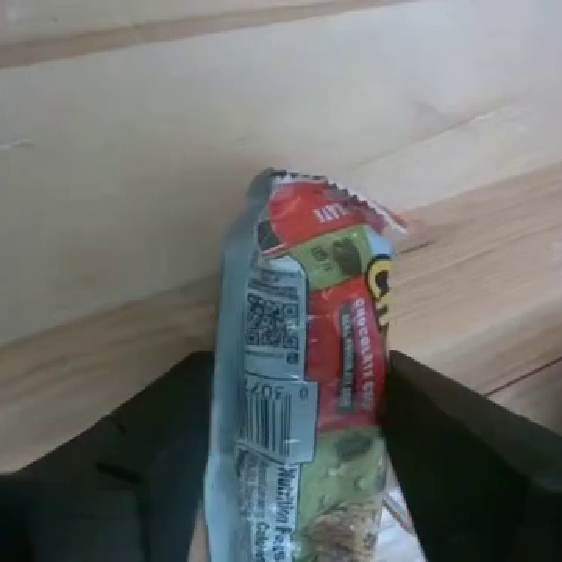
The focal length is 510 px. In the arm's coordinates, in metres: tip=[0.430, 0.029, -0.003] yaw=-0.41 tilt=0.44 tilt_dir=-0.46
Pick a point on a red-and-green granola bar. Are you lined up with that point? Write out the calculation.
Red-and-green granola bar: at (311, 344)
Where the gripper would land: (295, 369)
Gap right in the image ≈ -0.008 m, after correcting for the viewing angle (in raw pixels, the point is right of the landing spot)
Gap up in the image ≈ 0.017 m
Image right, in the arm's axes = (cos(yaw), sin(yaw)) = (cos(-0.41), sin(-0.41)) = (0.917, -0.399)
Image up, in the arm's axes = (-sin(yaw), cos(yaw)) = (0.399, 0.917)
Move = gap right × image right + gap up × image up = -0.008 × (0.917, -0.399) + 0.017 × (0.399, 0.917) = (-0.001, 0.019) m
Goal = tip + move = (0.430, 0.029) + (-0.001, 0.019) = (0.429, 0.048) m
Length of the move = √((-0.001)² + 0.019²) = 0.019 m
Lined up (within 0.02 m)? 0.019 < 0.02, so yes
